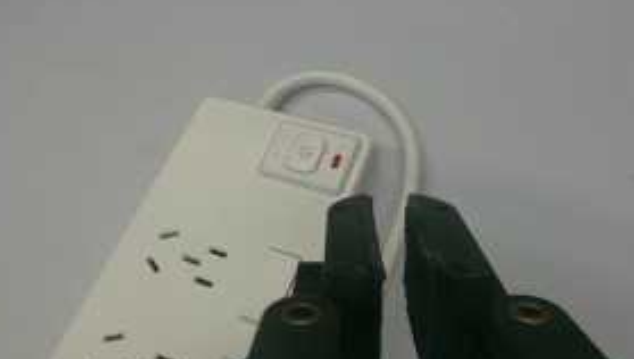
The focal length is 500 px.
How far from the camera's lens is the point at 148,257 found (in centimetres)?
20.2

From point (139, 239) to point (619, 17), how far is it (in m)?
0.26

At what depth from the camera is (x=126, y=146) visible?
26.3 cm

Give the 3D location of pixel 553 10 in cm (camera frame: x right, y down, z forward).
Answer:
(12.5, -9.0, 25.9)

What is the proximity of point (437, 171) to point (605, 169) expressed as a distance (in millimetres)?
74

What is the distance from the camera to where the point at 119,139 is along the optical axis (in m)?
0.27

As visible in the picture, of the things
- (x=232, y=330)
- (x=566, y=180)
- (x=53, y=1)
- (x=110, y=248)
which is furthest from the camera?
(x=53, y=1)

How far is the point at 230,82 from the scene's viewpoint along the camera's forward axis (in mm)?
273

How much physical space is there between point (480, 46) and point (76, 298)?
23.1 cm

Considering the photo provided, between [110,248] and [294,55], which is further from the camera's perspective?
[294,55]

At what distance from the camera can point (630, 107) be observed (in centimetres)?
22.4

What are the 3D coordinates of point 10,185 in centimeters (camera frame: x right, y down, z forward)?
(-15.9, 0.3, 26.4)

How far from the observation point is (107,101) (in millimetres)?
281

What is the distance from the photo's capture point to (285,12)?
0.29 m

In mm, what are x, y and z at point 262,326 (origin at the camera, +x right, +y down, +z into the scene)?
(-8, 21, 69)

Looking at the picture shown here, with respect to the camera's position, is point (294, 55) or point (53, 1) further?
point (53, 1)

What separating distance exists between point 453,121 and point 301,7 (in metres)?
0.12

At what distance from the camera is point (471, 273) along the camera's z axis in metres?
0.07

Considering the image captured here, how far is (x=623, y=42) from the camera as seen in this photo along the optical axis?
0.793 feet

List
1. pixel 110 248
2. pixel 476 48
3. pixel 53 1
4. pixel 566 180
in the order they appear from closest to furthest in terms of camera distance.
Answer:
pixel 566 180 → pixel 110 248 → pixel 476 48 → pixel 53 1

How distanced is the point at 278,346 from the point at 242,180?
15.1 centimetres

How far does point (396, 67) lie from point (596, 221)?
0.12 meters
